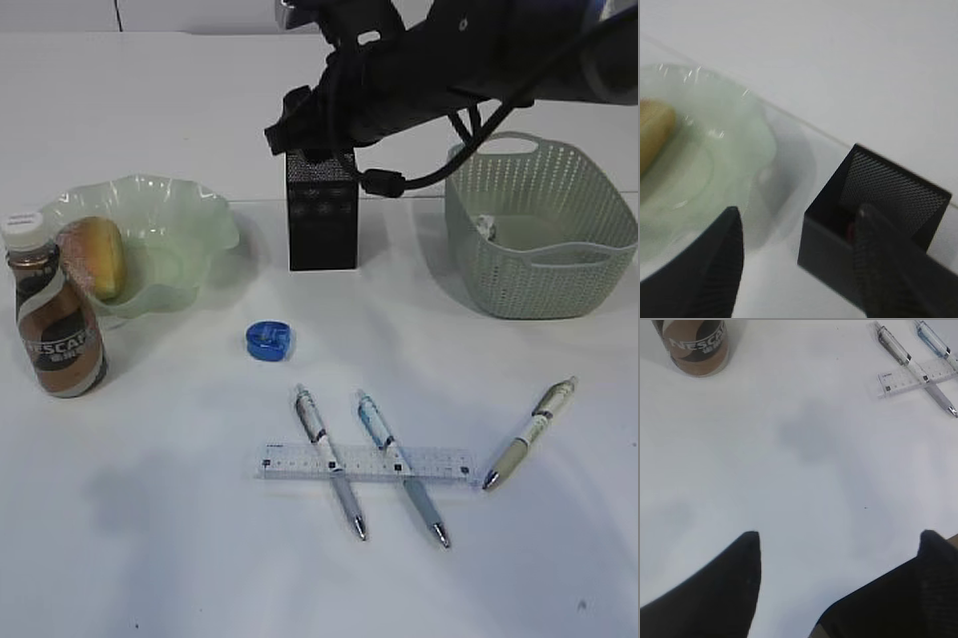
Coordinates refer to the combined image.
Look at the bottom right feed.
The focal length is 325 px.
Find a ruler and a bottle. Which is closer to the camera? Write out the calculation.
Ruler: pixel (939, 372), depth ~ 39.4 cm
Bottle: pixel (694, 346), depth ~ 27.9 cm
Depths: 27.9 < 39.4
Closer: bottle
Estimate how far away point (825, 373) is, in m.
0.37
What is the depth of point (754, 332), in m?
0.36
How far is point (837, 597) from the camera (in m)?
0.33
